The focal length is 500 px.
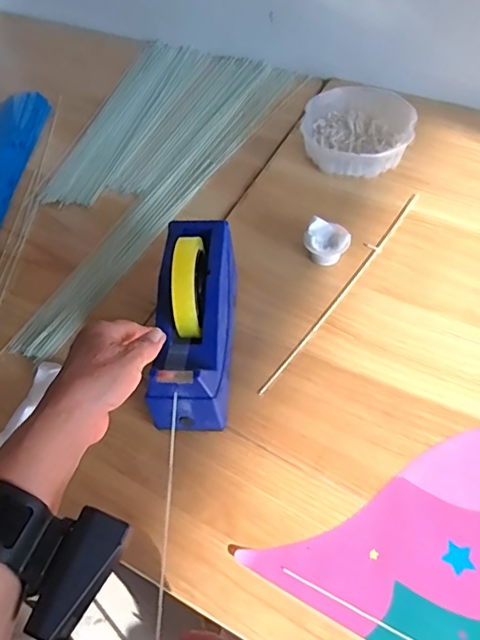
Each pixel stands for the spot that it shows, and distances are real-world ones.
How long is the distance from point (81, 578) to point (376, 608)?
0.817 feet

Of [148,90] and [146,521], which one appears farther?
[148,90]

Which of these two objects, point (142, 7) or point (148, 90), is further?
point (142, 7)

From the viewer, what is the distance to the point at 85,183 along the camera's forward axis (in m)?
0.736

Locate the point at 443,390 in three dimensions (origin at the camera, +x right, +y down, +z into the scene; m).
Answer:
(0.208, 0.072, 0.517)

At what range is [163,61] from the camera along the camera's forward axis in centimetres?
90.7

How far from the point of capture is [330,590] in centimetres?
41.5

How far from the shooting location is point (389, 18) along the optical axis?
79.6cm

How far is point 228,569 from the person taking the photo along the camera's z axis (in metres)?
0.425

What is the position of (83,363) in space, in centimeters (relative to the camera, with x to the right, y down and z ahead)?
(-10.6, 2.9, 34.0)

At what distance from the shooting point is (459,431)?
48.4 cm

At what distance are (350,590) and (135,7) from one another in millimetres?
1374

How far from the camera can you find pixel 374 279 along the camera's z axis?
0.601 metres

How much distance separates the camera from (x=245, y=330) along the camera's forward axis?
1.860 ft

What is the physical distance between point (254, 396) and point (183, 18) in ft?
3.826

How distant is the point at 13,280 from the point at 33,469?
16.02 inches

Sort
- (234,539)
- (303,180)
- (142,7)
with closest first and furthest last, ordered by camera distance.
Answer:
1. (234,539)
2. (303,180)
3. (142,7)

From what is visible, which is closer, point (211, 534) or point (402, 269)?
point (211, 534)

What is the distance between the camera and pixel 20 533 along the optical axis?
0.896ft

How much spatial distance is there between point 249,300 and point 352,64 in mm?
524

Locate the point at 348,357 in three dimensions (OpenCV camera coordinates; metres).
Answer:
(0.118, 0.040, 0.546)

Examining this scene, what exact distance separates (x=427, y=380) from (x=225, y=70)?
65.6 centimetres

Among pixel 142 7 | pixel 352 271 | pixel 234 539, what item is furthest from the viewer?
pixel 142 7
